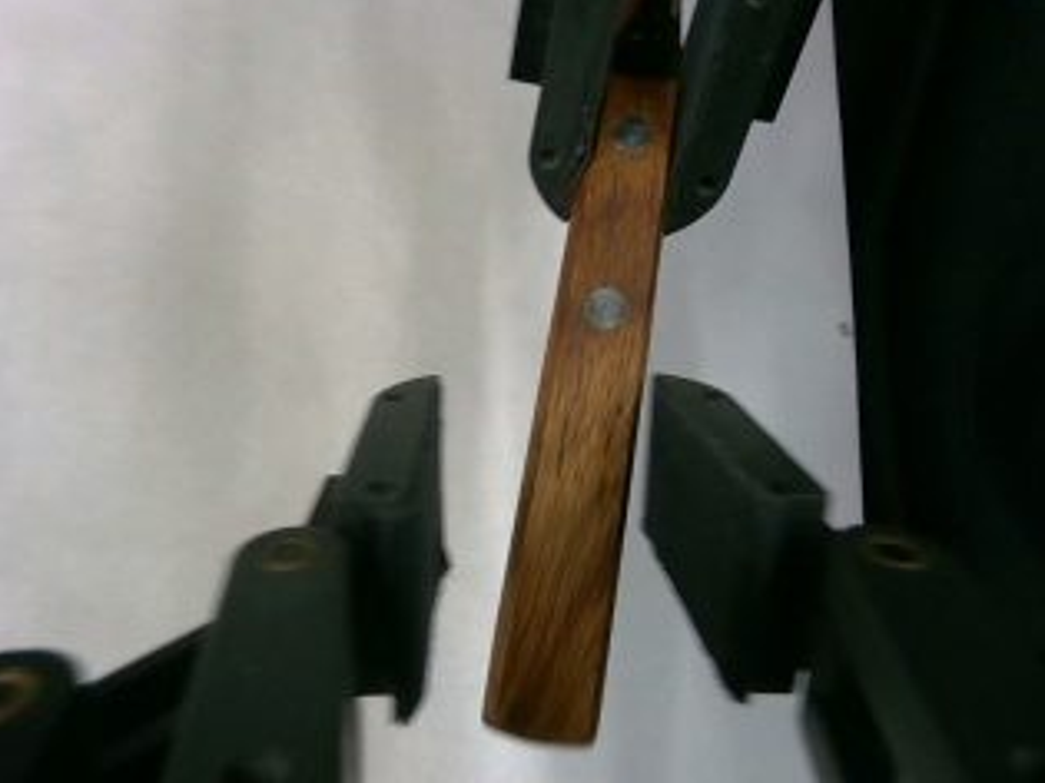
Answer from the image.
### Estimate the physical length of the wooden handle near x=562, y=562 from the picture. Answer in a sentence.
The overall length of the wooden handle near x=562, y=562 works out to 3.8 inches.

